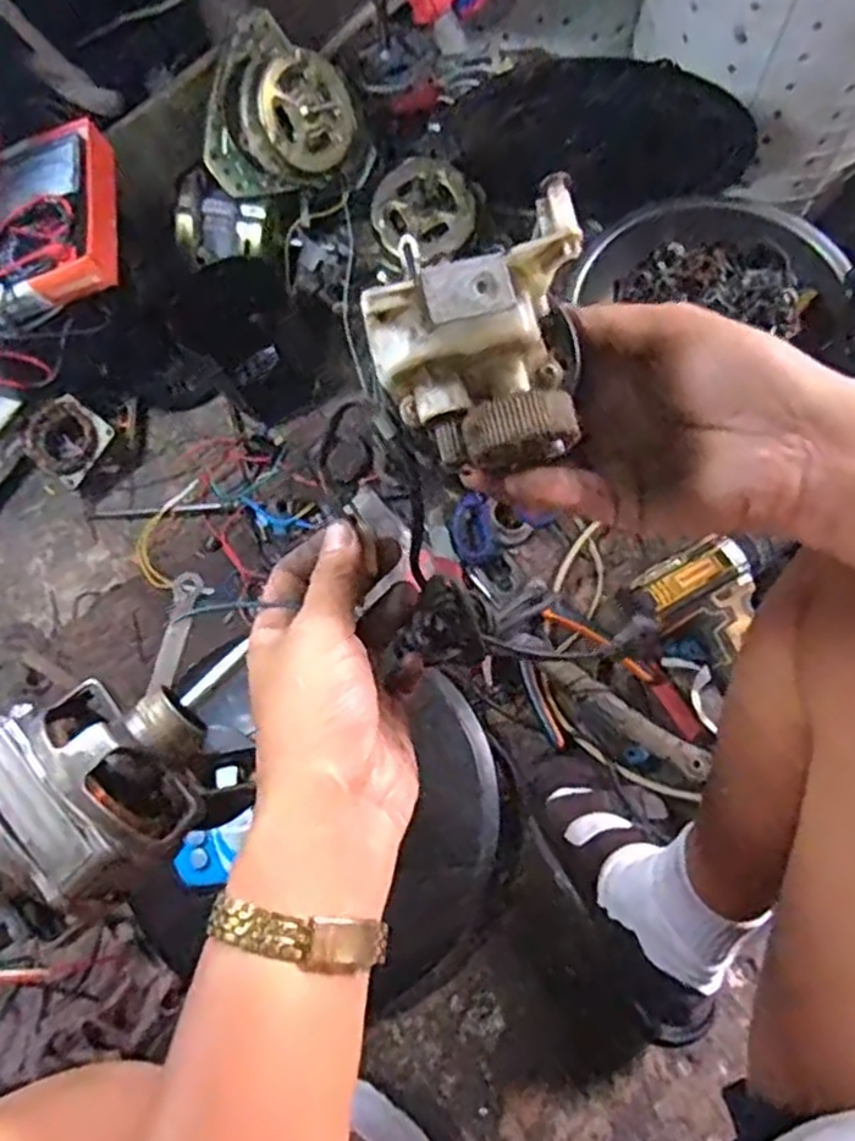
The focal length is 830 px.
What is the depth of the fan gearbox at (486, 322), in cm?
28.5
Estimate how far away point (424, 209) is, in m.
0.861
